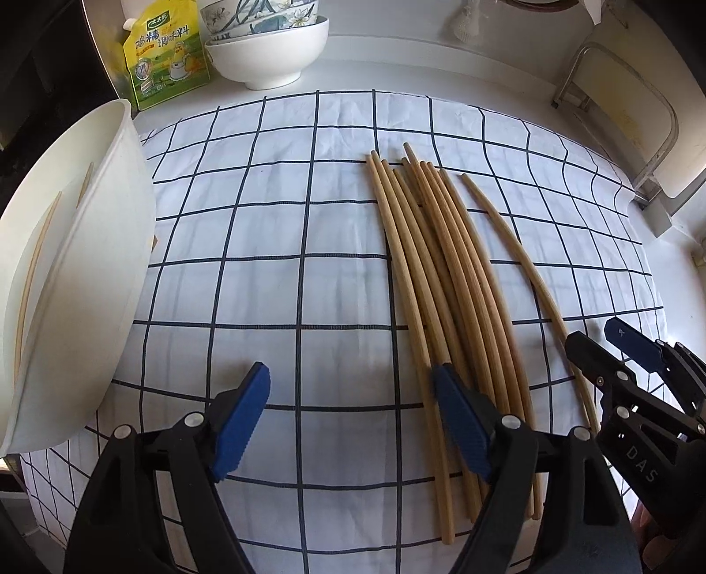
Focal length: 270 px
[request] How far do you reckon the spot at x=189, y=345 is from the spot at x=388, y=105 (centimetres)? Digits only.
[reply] 22.5
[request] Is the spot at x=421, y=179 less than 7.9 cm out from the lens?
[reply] No.
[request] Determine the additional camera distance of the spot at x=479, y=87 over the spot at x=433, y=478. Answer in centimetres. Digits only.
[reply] 15.4
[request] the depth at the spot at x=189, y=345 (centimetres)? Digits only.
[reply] 12.4
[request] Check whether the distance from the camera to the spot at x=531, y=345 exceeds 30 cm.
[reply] No.
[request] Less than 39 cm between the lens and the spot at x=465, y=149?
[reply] Yes.
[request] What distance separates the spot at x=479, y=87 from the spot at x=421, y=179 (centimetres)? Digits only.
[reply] 26.9
